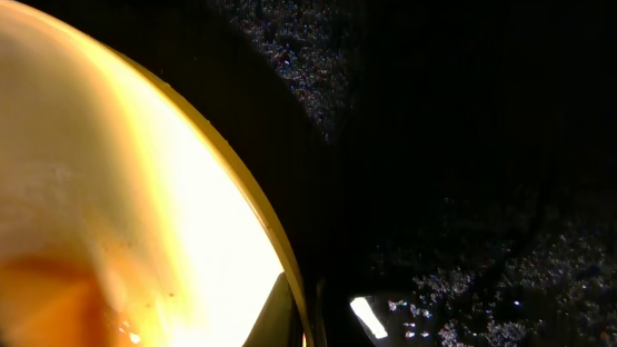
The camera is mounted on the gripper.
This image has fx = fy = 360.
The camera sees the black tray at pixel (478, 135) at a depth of 7.8 centimetres.
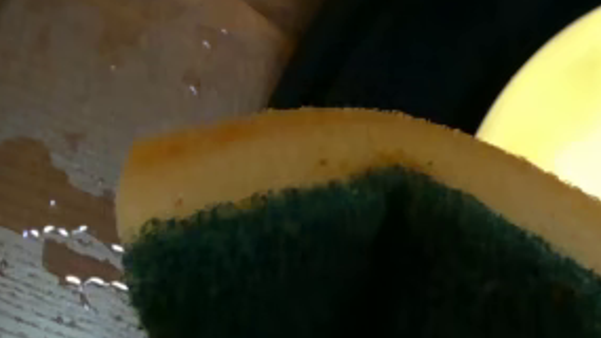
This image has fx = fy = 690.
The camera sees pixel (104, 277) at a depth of 23.2 centimetres.
